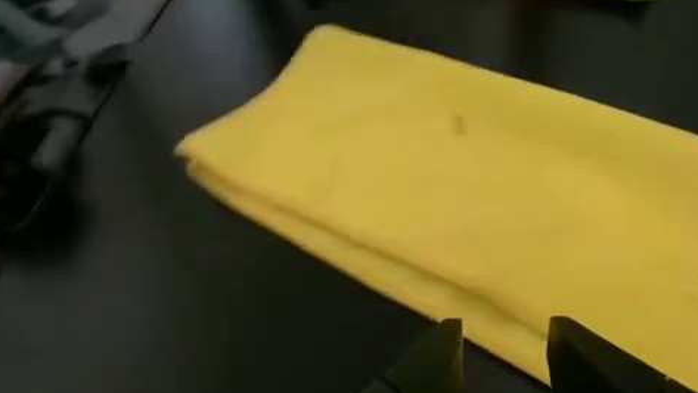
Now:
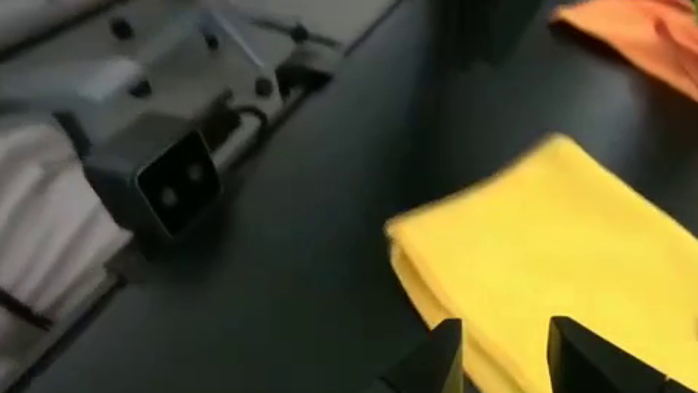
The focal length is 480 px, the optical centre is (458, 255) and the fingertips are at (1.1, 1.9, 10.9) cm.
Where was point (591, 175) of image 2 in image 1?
[372, 51]
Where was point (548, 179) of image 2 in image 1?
[331, 66]
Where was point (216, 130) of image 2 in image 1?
[25, 136]
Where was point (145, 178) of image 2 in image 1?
out of view
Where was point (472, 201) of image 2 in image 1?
[258, 106]
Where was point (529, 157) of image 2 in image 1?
[301, 55]
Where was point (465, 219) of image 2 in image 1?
[253, 122]
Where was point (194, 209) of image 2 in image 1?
[33, 201]
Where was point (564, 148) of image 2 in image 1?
[333, 35]
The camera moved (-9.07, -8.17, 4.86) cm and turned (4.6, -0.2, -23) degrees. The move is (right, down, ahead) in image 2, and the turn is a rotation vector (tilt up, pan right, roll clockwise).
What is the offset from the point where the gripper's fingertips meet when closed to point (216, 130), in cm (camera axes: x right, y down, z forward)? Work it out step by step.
In image 1: (25, 136)
Lens distortion: small
Corrected for the turn = (25, 136) rotated by (-4.6, 0.2, 23) degrees = (111, 22)
Parallax in y = 22 - 130 = -108 px
Pixels from centre = 22 - 255 = -233 px
Depth = (focal length * move down - pixels from centre * move ahead) / parallax = (480 * (-8.17) - (-233) * 4.86) / (-108) = (-3921.6 - (-1132.38)) / (-108) = -2789.22 / (-108) = 25.8 cm
Right of the camera = (x - centre x) * depth / focal length = (216 - 458) * 25.8 / 480 = -13.0 cm
Down from the camera = (y - centre y) * depth / focal length = (130 - 255) * 25.8 / 480 = -6.7 cm
Offset = (right, down, depth) - fingertips = (-13.0, -6.7, 25.8) - (1.1, 1.9, 10.9) = (-14.1, -8.6, 14.9) cm
Between the fingers? no
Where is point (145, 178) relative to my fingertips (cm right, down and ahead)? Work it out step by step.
In image 1: out of view, so can't triangulate
Depth ≈ 20.1 cm
Right of the camera ≈ -13.3 cm
Down from the camera ≈ -3.3 cm
Offset = (right, down, depth) - fingertips = (-13.3, -3.3, 20.1) - (1.1, 1.9, 10.9) = (-14.4, -5.2, 9.2) cm
Between the fingers? no
